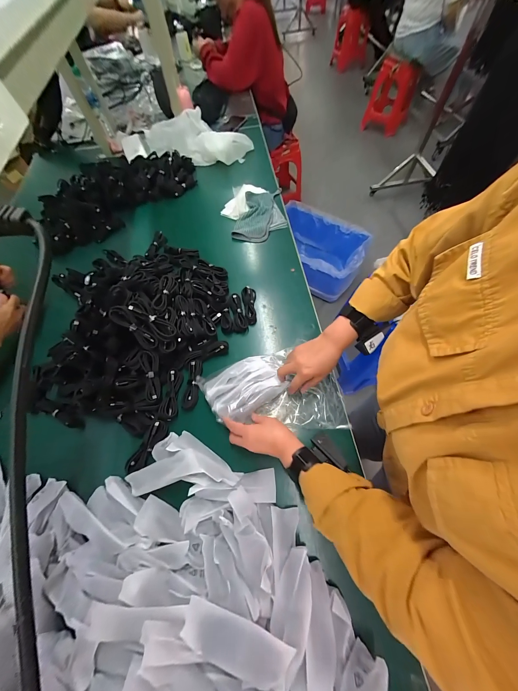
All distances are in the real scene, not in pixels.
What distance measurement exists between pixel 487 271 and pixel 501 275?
11mm

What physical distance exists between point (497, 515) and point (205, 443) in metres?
0.447

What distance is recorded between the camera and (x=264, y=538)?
0.378 meters

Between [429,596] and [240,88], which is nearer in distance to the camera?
[429,596]

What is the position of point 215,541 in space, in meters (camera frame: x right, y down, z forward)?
(-0.069, 0.315, 0.377)

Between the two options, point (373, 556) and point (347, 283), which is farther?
point (347, 283)

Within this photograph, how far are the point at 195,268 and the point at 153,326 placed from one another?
10.03 inches

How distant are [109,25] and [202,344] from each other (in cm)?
220.4

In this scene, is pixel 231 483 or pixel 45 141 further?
pixel 45 141

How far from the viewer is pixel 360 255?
1.342m

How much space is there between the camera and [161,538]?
40.7 centimetres

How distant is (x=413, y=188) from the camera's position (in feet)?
6.053

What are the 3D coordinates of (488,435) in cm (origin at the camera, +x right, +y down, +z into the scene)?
(15.4, 6.1, 15.7)

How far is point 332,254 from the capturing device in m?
1.613

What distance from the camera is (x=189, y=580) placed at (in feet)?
1.246

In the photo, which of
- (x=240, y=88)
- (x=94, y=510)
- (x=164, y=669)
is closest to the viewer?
(x=164, y=669)

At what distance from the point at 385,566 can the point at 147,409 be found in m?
0.468

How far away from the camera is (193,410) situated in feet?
1.712

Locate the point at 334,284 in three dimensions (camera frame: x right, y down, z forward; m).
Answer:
(0.448, -0.361, 1.382)

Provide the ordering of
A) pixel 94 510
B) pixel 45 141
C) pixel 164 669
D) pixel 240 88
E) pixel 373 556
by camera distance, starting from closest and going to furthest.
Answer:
pixel 373 556 → pixel 164 669 → pixel 94 510 → pixel 45 141 → pixel 240 88

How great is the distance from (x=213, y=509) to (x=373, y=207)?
2.316 meters

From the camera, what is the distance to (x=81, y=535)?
1.351ft

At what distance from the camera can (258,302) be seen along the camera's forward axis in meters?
0.638
